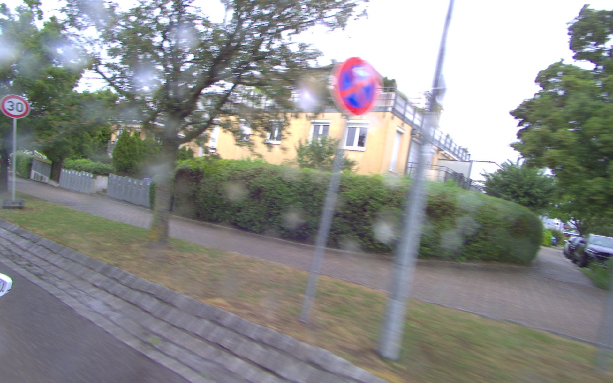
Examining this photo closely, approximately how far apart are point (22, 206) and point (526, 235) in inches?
554

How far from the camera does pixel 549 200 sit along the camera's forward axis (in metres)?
24.0

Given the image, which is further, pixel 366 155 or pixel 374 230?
pixel 366 155

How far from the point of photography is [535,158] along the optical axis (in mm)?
8550

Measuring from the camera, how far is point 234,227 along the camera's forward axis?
1128cm

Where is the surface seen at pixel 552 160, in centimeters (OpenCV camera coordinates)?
(603, -94, 775)

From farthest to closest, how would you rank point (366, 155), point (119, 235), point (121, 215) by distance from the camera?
1. point (366, 155)
2. point (121, 215)
3. point (119, 235)

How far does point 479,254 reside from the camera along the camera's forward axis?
9.00 m

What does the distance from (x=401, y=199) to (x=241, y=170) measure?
5.52 m

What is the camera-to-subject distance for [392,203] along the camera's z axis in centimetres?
865

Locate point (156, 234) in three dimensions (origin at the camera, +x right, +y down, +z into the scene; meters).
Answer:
(-2.64, 0.57, 5.50)

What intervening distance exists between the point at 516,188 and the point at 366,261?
71.0 ft

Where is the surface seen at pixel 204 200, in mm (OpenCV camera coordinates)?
(-3827, 23, 11653)

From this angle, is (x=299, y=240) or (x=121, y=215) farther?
(x=121, y=215)

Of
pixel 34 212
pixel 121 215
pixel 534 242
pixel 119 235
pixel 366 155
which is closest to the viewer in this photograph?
pixel 119 235

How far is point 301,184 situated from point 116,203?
11.0 metres

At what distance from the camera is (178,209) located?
13.7m

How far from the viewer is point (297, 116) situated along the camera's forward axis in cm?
400

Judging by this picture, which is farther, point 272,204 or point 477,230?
point 272,204

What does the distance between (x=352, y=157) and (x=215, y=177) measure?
23.8ft

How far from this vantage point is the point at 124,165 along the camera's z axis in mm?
19493

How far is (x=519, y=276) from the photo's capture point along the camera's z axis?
808cm

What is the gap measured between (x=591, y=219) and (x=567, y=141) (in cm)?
3684
